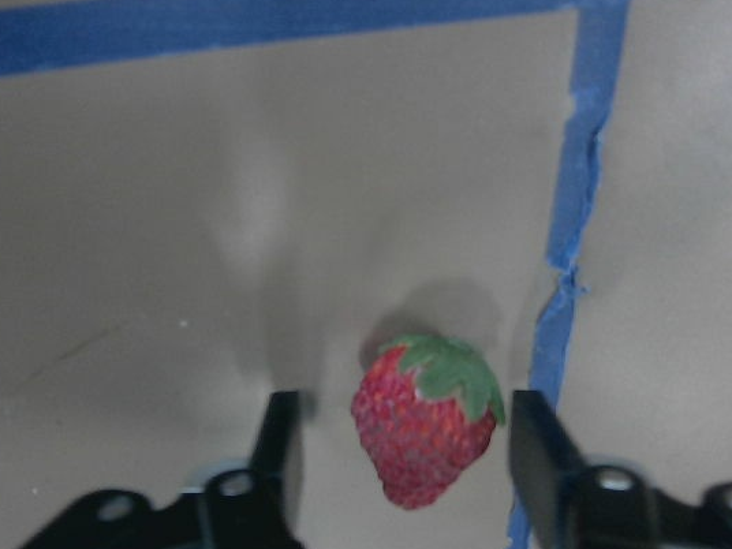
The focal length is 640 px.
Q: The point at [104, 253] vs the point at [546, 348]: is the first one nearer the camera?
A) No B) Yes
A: B
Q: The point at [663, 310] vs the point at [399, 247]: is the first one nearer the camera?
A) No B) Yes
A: A
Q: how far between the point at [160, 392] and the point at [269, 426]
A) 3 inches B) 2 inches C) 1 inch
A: C
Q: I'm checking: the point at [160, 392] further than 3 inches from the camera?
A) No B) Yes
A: B
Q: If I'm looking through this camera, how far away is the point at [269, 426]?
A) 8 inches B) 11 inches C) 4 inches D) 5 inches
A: D
